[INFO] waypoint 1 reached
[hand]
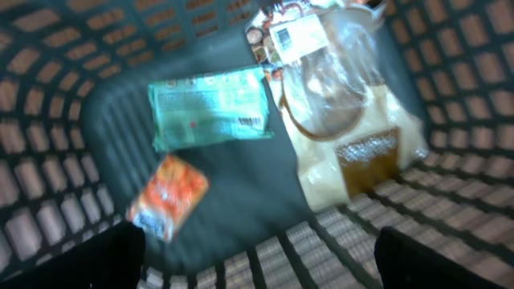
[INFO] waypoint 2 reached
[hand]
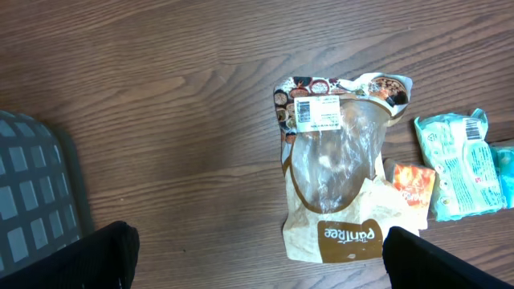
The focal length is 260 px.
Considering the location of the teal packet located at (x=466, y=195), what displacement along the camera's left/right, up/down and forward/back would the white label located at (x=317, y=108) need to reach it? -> right: 171 mm, down: 97 mm and forward: 4 mm
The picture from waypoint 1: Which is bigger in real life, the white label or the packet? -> the packet
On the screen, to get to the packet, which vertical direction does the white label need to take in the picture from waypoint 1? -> down
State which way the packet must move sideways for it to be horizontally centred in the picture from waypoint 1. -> right
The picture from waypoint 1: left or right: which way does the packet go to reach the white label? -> right
